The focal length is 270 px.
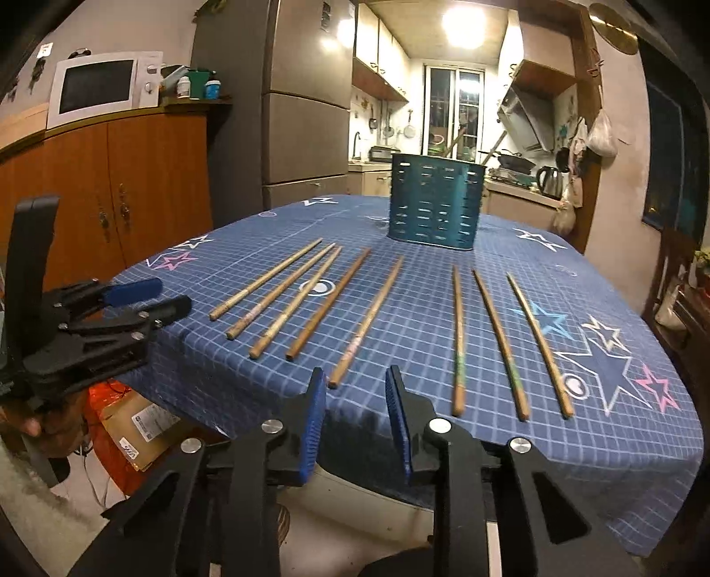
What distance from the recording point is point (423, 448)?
72 mm

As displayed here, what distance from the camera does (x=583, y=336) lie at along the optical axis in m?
0.206

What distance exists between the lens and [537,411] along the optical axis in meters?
0.138

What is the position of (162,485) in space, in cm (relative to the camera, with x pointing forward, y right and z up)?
(4.7, -5.1, -4.9)

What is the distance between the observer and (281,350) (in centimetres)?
19.1

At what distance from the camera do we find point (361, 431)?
0.145 metres

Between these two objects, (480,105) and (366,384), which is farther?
(480,105)

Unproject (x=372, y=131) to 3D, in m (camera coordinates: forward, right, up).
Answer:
(2.863, 0.235, 2.094)

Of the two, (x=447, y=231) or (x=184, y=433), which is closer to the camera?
(x=447, y=231)

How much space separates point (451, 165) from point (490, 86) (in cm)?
350.4

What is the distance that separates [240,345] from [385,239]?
0.306m

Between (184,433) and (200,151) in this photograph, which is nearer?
(184,433)

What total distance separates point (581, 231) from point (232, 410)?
160.4 centimetres

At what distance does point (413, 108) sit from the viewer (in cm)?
275.8

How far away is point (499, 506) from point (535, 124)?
2.401 meters

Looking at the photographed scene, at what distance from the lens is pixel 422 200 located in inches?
15.26

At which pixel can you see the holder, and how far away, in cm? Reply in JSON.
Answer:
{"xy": [435, 204], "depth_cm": 38.4}

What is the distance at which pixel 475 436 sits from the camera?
0.420ft
